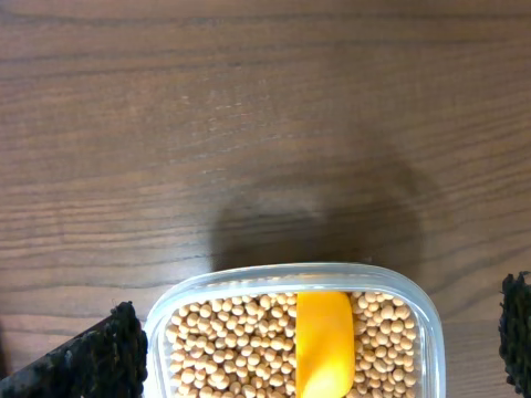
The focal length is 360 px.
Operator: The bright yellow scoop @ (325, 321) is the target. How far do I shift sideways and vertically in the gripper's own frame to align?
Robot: 0.9 centimetres to the right and 6.6 centimetres down
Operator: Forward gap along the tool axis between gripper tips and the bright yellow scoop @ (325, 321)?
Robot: 7.2 centimetres
